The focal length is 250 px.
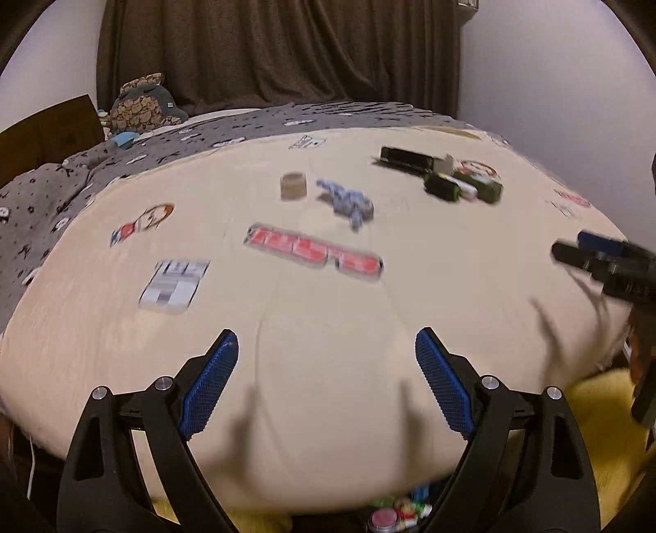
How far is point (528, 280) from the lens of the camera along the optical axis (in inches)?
7.65

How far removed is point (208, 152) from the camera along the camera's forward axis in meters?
0.514

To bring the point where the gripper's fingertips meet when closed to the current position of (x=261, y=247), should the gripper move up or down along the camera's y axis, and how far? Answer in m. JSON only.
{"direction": "up", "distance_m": 0.050}

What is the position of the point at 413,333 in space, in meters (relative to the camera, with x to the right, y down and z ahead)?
(0.059, 0.049, 0.165)

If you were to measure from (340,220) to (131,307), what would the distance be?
0.775 feet

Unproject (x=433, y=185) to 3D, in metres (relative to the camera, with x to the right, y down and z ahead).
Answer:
(0.143, -0.106, 0.313)

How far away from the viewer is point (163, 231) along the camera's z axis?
282 millimetres

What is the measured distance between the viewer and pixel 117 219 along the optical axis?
1.081 ft

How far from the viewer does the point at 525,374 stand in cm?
13.3

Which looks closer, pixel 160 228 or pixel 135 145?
pixel 160 228

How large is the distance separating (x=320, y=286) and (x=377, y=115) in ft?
2.570

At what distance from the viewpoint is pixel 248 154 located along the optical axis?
474 millimetres

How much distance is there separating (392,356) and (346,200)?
6.94 inches

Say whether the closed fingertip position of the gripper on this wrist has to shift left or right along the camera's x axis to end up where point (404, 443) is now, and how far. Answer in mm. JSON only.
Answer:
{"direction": "right", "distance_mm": 45}

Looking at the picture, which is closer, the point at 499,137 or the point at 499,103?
the point at 499,137

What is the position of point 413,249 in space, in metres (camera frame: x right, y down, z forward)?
(0.082, -0.014, 0.233)

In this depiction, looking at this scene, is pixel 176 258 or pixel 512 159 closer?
pixel 176 258

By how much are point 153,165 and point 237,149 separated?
261mm

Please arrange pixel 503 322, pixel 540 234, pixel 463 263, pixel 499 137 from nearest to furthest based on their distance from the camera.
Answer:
pixel 503 322, pixel 463 263, pixel 540 234, pixel 499 137

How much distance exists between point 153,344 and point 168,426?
144 millimetres

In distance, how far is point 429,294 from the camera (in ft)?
0.627

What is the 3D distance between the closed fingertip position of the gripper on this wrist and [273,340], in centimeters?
5.4

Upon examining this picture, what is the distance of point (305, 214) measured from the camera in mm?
284

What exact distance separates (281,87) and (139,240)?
1392 millimetres

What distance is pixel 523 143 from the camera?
43.22 inches

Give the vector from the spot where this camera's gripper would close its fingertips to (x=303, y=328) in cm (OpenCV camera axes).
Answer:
(-1.7, 1.0, 4.2)

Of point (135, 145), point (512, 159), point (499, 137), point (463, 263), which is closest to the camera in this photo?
point (463, 263)
